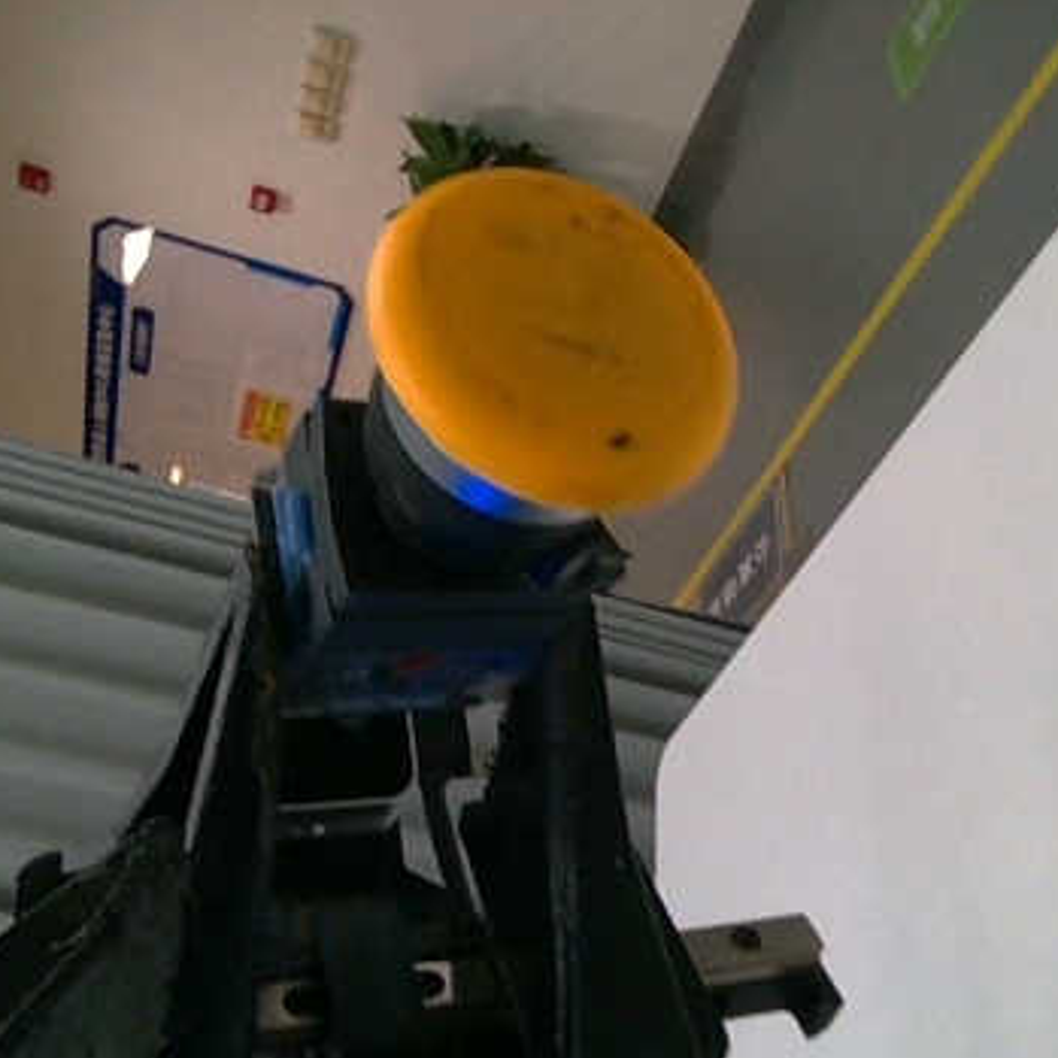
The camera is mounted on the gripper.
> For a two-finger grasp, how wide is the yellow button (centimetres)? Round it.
Roughly 4 centimeters.
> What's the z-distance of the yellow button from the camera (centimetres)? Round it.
11 centimeters.
